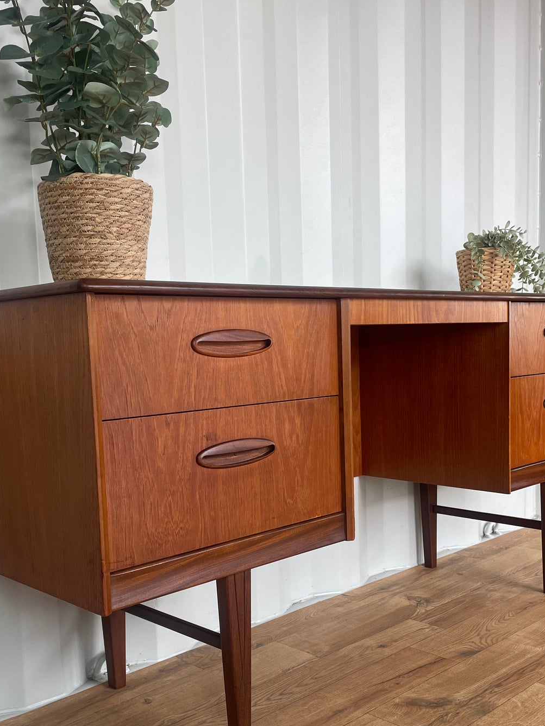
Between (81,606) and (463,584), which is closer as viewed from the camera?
(81,606)

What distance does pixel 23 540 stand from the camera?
117 centimetres

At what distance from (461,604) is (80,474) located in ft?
3.86

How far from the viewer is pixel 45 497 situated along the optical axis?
1109 millimetres

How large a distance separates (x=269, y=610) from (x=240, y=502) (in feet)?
2.47

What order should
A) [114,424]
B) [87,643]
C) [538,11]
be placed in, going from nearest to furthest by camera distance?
[114,424] → [87,643] → [538,11]

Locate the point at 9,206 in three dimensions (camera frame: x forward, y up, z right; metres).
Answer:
(1.39, 0.27, -0.45)

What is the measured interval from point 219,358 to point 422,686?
0.76m

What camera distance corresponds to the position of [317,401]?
128 centimetres

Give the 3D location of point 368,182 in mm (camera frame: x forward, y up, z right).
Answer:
(2043, 451, 241)

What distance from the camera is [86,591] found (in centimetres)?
103

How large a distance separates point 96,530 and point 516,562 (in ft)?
5.07

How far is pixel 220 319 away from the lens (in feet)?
3.71

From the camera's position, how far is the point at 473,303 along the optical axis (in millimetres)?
1591

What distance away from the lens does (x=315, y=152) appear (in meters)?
1.92

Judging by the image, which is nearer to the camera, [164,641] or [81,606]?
[81,606]

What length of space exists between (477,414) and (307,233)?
58cm

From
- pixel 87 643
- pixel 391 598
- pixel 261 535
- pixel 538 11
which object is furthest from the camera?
pixel 538 11

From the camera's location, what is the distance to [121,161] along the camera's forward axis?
4.25 ft

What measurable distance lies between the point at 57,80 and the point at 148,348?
0.51 meters

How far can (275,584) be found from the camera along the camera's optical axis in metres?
1.83

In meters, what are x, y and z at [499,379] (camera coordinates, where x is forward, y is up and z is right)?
(1.69, -0.04, 0.48)

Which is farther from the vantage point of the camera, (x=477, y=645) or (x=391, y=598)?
(x=391, y=598)
